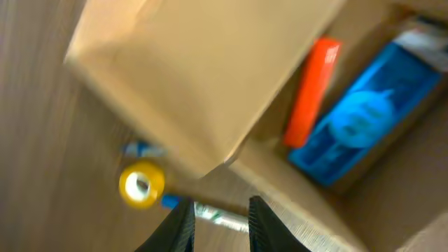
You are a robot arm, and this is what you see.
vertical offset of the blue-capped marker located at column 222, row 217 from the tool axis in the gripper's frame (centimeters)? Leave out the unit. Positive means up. -15
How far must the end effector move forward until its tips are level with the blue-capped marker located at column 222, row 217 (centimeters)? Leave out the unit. 13
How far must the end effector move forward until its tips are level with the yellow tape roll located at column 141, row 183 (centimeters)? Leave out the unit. 16
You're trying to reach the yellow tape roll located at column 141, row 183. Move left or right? left
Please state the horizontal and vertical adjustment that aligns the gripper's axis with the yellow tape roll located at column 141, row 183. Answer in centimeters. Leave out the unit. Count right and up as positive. (-11, -12)
